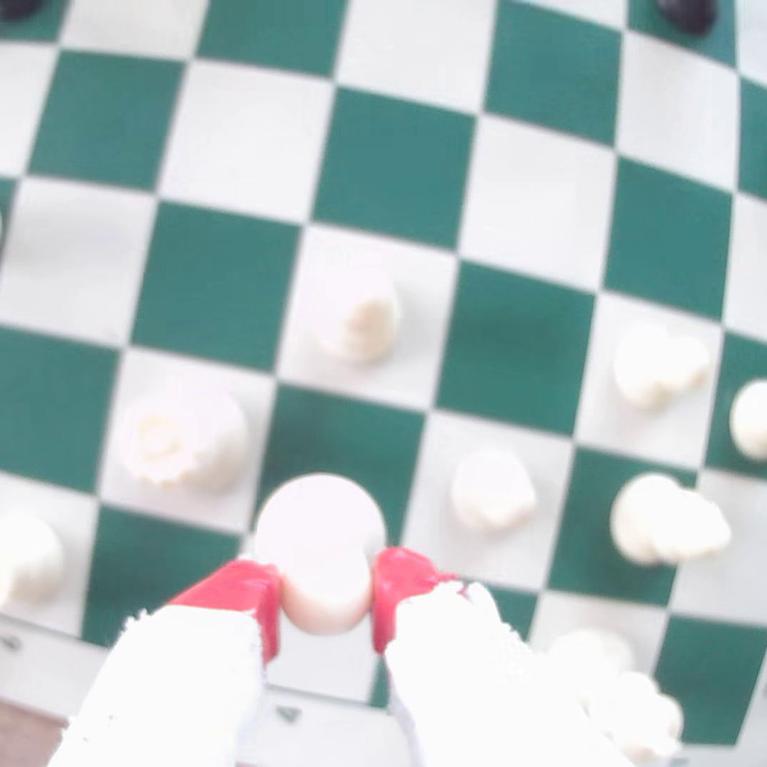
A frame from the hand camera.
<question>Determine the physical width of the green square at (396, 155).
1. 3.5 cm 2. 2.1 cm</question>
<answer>1</answer>
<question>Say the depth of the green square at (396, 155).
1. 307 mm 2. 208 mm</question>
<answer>2</answer>
